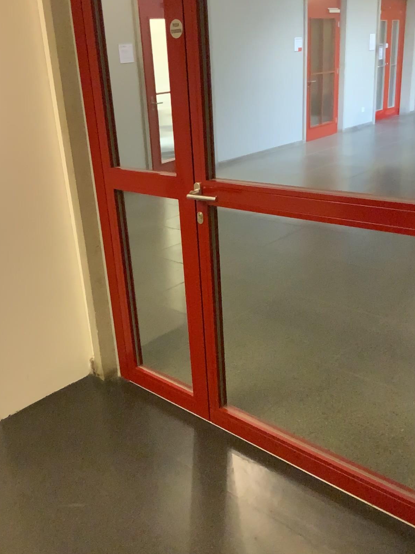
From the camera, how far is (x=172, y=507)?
2004mm

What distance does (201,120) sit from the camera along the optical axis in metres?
1.98

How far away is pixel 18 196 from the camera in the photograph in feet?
7.86

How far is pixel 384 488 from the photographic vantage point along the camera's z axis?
1.93m

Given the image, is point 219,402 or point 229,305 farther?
point 229,305

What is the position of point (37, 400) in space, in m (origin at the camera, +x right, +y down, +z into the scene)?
(-0.83, 0.60, 2.68)

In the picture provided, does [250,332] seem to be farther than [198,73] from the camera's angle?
Yes

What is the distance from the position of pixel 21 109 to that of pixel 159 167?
0.70 m

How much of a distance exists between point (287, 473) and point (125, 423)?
0.78 m

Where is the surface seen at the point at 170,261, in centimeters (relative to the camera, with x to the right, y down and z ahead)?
(-22, -9, 322)

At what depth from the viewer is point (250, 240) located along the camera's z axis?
15.7 ft

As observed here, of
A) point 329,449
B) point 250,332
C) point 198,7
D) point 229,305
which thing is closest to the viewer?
point 198,7

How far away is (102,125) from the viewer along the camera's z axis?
2.40 meters

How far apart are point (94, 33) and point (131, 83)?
413 millimetres

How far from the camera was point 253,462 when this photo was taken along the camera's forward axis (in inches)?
86.6

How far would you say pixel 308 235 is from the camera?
4.85 meters

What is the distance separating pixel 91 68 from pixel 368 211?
4.51ft

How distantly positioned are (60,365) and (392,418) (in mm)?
1590

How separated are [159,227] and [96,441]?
1.26 meters

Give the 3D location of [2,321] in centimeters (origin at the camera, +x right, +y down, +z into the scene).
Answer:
(-92, 20, 247)

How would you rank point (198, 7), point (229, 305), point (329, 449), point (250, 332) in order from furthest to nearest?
point (229, 305) → point (250, 332) → point (329, 449) → point (198, 7)

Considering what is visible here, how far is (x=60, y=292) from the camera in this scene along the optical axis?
2.68 m
